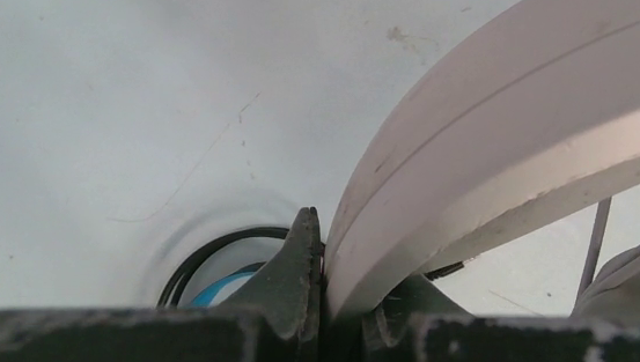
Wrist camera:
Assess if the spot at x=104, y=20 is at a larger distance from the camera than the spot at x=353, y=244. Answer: Yep.
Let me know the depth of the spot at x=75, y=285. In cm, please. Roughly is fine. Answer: 43 cm.
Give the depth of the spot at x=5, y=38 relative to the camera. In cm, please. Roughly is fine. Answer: 41 cm.
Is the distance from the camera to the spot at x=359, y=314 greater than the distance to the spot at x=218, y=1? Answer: Nope.
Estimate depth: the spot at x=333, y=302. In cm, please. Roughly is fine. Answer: 9 cm.
